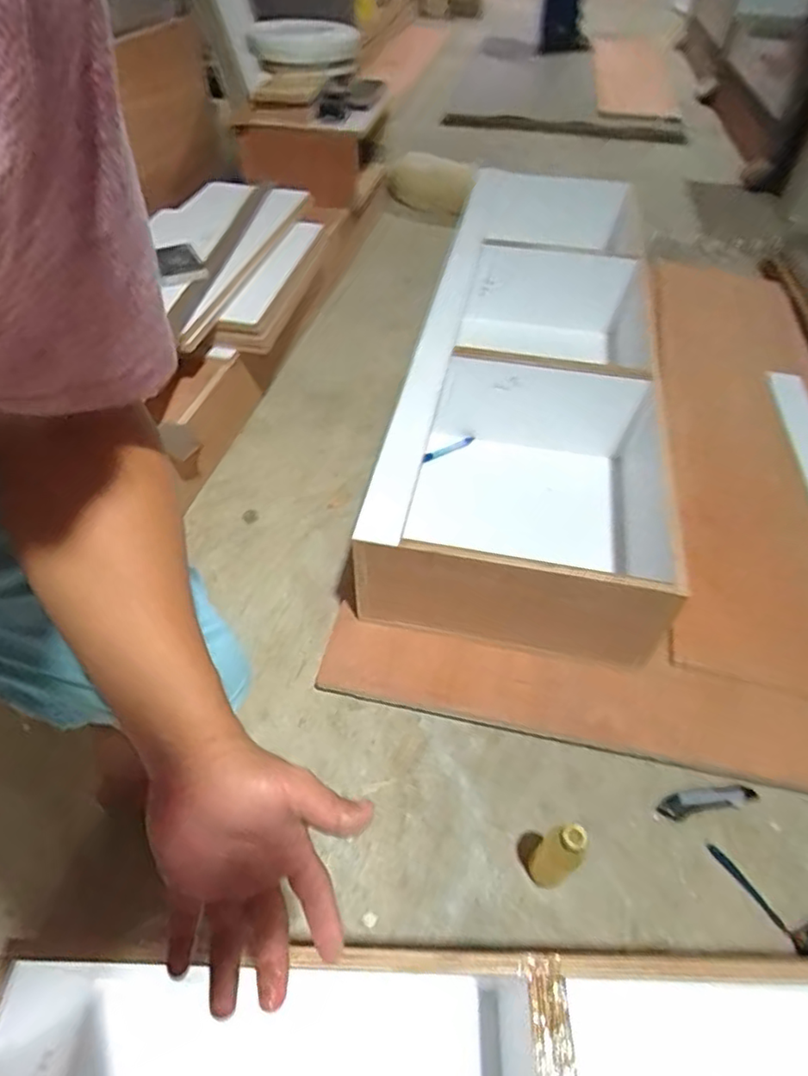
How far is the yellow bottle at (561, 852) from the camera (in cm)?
78.0
